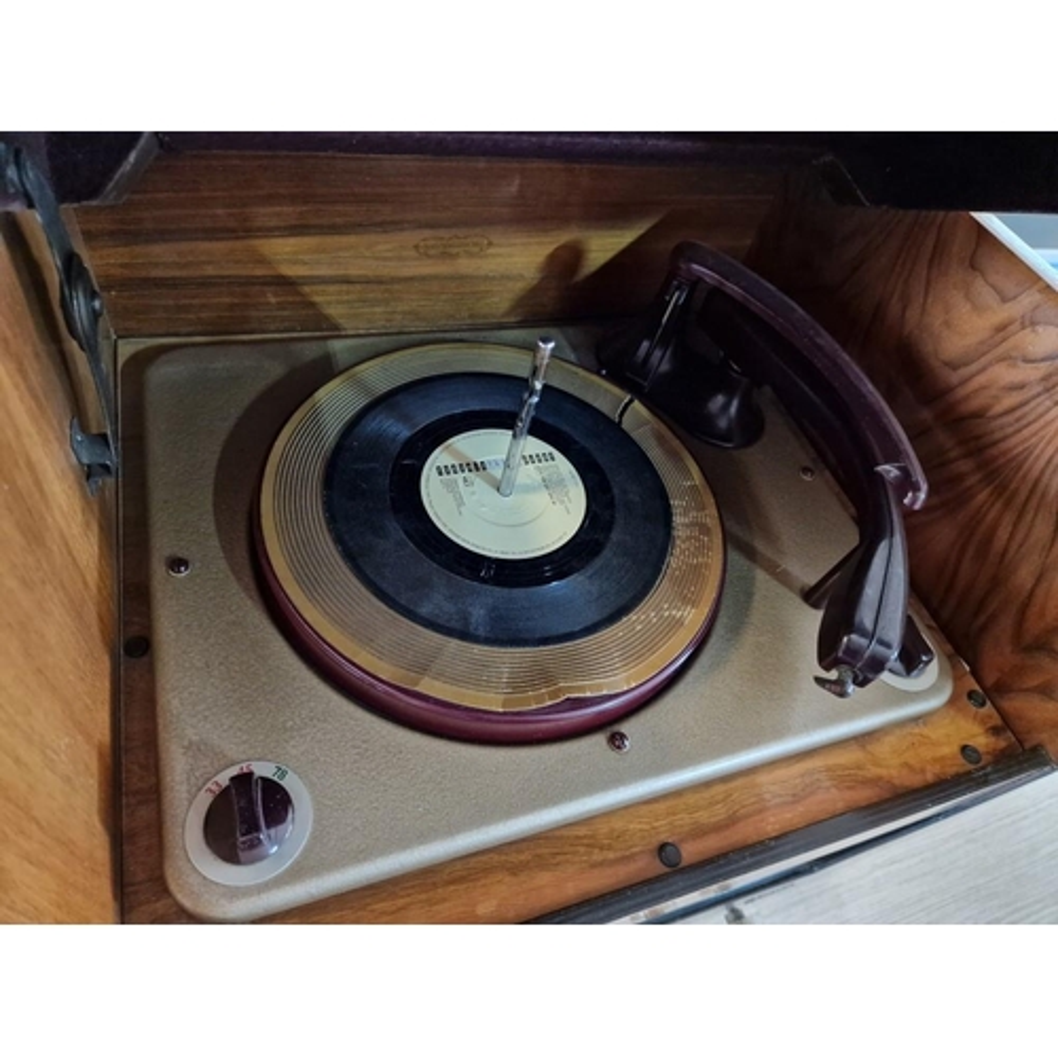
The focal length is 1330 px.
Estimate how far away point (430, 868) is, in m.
0.59
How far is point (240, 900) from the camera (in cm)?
55.6
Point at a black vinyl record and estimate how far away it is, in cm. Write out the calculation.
Position in the image: (477, 576)
Edges: (324, 475), (663, 559)
Apparent span = √((663 - 324)² + (559 - 475)²) = 349 px
Actual span ≈ 17.2 cm
Distance from the camera = focal length × actual span / apparent span = 1330 × 17.2 / 349 = 65.5 cm
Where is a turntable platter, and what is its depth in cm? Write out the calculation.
Position in the image: (479, 555)
Edges: (263, 487), (716, 606)
Apparent span = √((716 - 263)² + (606 - 487)²) = 468 px
Actual span ≈ 22.9 cm
Distance from the camera = focal length × actual span / apparent span = 1330 × 22.9 / 468 = 65.1 cm
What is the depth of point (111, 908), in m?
0.56
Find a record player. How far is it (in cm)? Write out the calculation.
Position in the image: (513, 580)
Edges: (157, 676), (919, 472)
Apparent span = √((919 - 157)² + (676 - 472)²) = 789 px
Actual span ≈ 38.6 cm
Distance from the camera = focal length × actual span / apparent span = 1330 × 38.6 / 789 = 65.1 cm
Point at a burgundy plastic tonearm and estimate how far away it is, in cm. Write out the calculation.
Position in the image: (815, 405)
Edges: (676, 248), (904, 654)
Apparent span = √((904 - 676)² + (654 - 248)²) = 466 px
Actual span ≈ 24.4 cm
Distance from the camera = focal length × actual span / apparent span = 1330 × 24.4 / 466 = 69.6 cm
